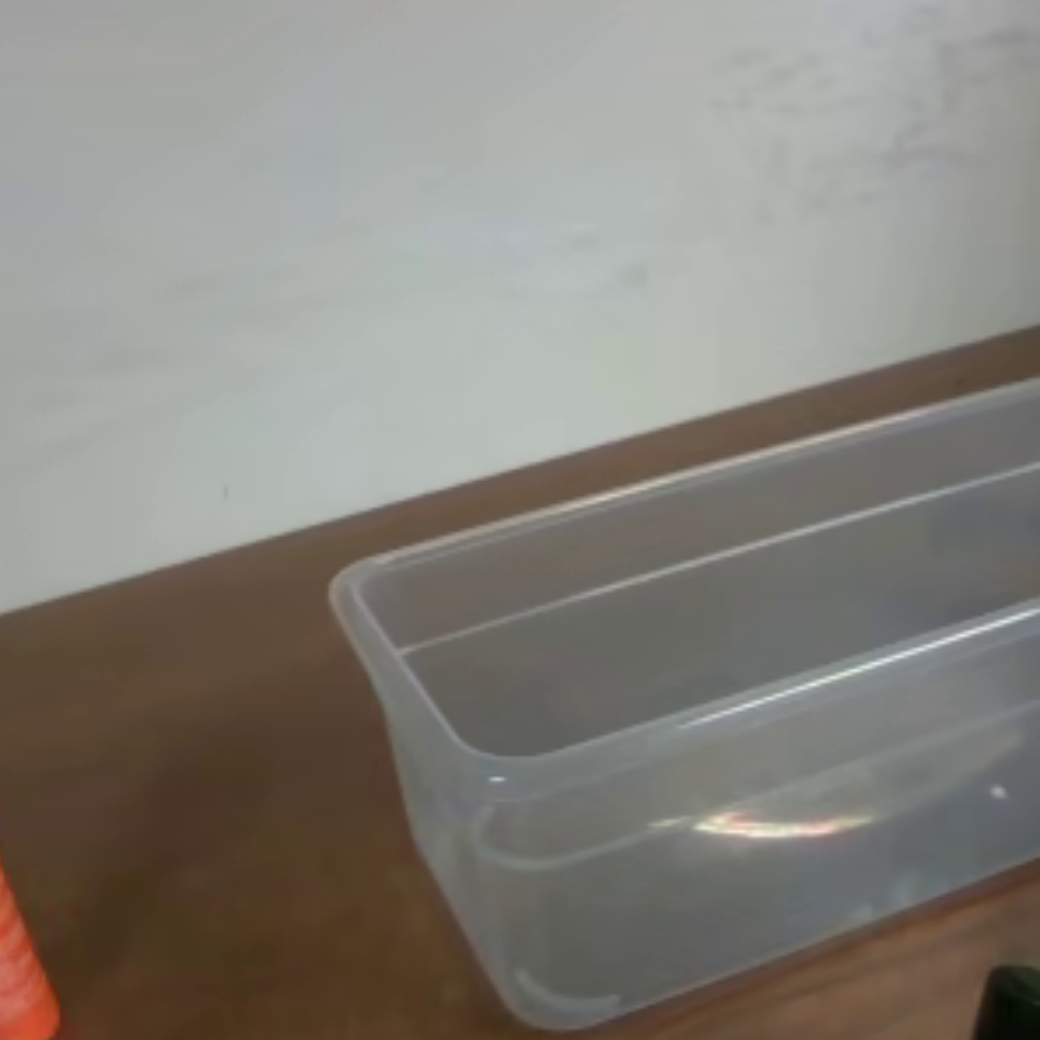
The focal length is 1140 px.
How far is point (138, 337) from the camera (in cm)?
59.8
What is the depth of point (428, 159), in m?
0.616
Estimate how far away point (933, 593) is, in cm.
43.7
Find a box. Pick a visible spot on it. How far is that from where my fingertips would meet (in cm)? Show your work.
Where the fingertips would meet: pixel (415, 1036), depth: about 9.5 cm
Box: pixel (810, 677), depth: about 28.1 cm
Forward = object depth - fingertip depth = 28.1 - 9.5 = 18.6 cm
Right of the fingertips: about 9.6 cm
Down from the fingertips: about -2.3 cm
Distance = sqrt(forward^2 + right^2 + down^2) = sqrt(18.6^2 + 9.6^2 + (-2.3)^2) = 21.1 cm
